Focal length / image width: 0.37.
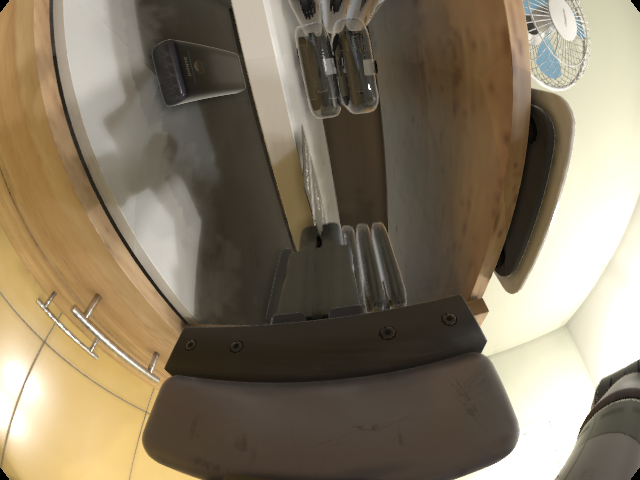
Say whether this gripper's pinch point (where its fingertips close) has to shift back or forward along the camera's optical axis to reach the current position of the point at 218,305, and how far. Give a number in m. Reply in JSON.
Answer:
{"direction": "forward", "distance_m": 0.123}

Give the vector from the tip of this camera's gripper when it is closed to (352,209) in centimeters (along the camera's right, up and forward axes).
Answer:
(8.3, 8.3, 46.6)

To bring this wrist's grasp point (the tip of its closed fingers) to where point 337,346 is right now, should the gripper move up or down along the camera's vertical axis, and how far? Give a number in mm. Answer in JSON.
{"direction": "down", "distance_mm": 25}

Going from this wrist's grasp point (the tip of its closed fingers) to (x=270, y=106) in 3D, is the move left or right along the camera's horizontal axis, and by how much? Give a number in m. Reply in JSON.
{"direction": "left", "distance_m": 0.030}

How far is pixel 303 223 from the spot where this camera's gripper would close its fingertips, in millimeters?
21

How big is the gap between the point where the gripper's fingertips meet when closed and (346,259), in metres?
0.05

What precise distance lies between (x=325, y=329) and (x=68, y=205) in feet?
0.74

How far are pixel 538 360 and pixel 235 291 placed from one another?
218.0 centimetres

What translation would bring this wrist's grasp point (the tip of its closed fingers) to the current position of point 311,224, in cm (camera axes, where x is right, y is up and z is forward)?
(-0.8, 1.3, 0.9)

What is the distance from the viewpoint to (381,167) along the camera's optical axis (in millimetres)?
545

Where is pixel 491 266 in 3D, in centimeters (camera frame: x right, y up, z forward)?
(14.9, -2.3, 16.7)

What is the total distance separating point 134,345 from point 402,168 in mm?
542

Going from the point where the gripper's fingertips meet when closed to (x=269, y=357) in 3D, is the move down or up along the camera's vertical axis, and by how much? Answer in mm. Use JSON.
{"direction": "down", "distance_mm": 29}

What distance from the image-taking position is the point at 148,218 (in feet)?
0.58

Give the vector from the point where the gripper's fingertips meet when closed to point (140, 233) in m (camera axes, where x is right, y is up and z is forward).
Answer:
(-0.159, 0.008, 0.011)

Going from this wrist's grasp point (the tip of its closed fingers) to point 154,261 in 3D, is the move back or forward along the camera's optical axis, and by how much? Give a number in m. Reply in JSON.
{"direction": "forward", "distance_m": 0.026}

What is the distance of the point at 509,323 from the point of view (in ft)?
3.44

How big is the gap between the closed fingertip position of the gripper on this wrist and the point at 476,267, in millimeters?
138

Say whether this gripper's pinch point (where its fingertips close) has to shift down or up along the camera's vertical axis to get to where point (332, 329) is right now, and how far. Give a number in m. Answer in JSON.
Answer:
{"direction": "down", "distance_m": 0.023}

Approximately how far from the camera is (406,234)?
43.7 cm
